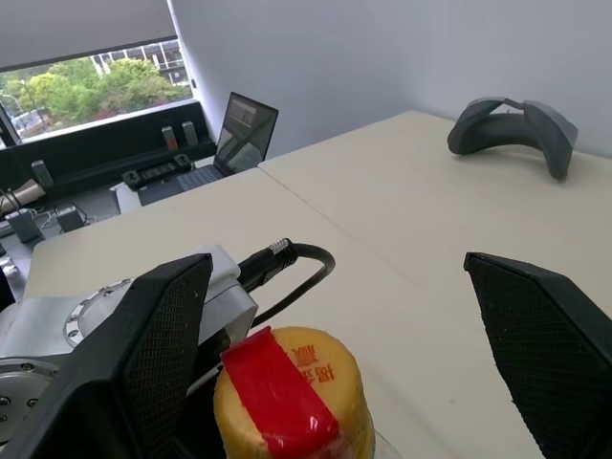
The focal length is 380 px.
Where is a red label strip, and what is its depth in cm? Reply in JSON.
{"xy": [296, 425], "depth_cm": 9.1}
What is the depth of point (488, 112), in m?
0.543
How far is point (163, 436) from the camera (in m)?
0.069
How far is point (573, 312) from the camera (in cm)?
6.6
